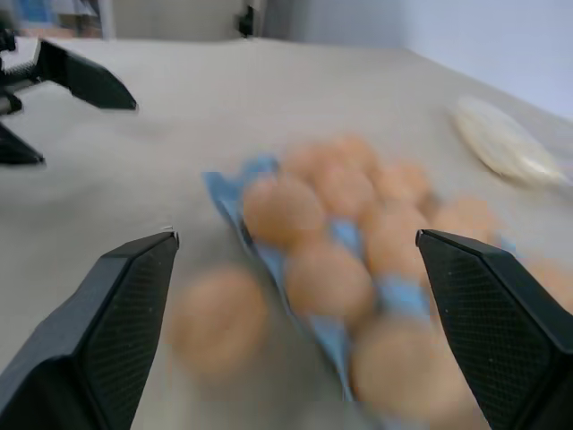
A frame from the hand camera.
Operator: Distance between the spot at (468, 304) and the spot at (476, 320) please
Give it in mm. Roughly is fine.
Robot: 4
Operator: Do you think the spot at (514, 155) or the spot at (491, 362) is closer to the camera?
Robot: spot at (491, 362)
Operator: The spot at (342, 221) or the spot at (353, 395), which one's closer?
Robot: spot at (353, 395)
